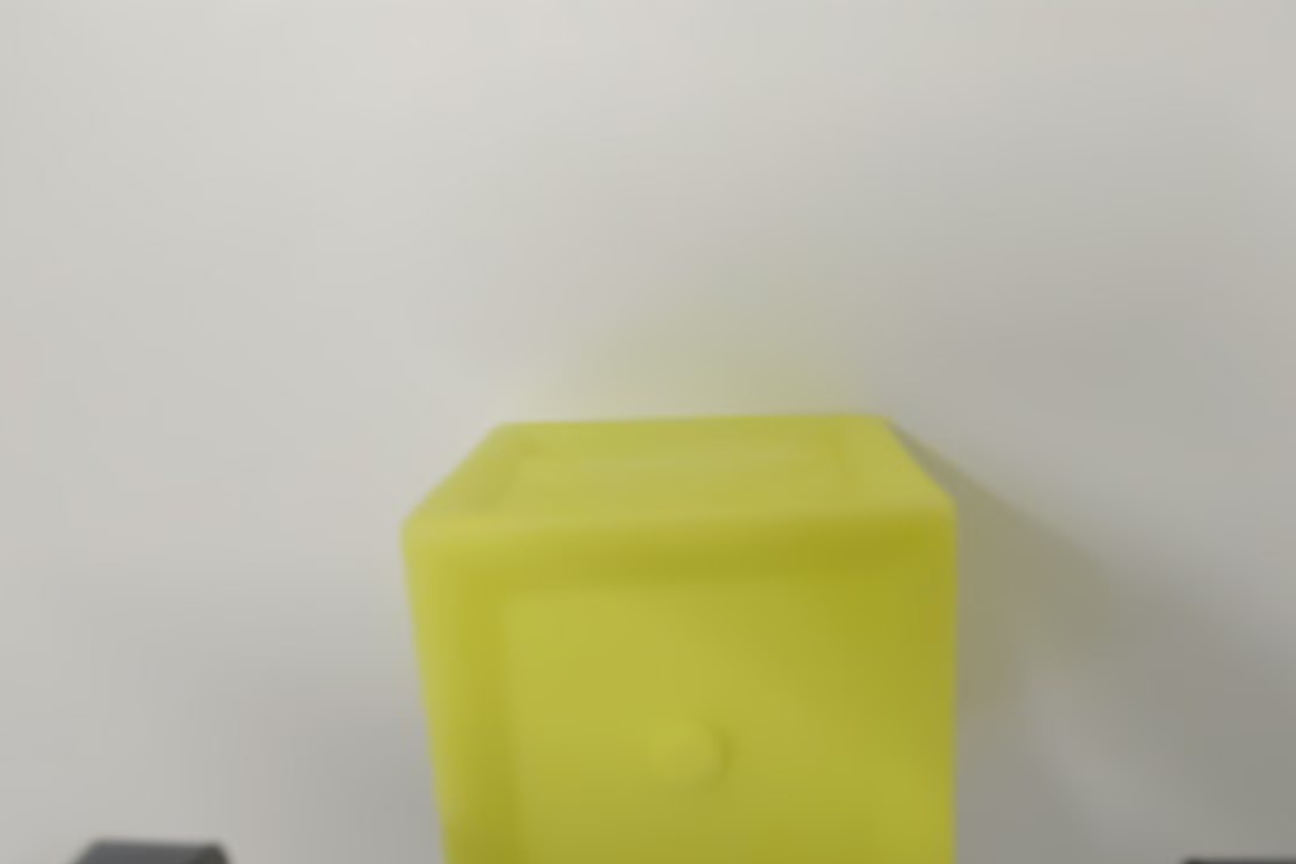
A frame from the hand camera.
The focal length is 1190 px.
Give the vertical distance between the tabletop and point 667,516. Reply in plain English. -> It's 4.9 centimeters up.
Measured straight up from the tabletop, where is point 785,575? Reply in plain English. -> Its height is 5.1 centimeters.
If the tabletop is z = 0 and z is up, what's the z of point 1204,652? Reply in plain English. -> Its height is 0.0 centimeters.
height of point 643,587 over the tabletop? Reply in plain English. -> It's 5.0 centimeters up.
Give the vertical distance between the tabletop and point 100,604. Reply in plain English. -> Its height is 0.0 centimeters.
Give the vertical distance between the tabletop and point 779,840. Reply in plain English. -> Its height is 5.0 centimeters.
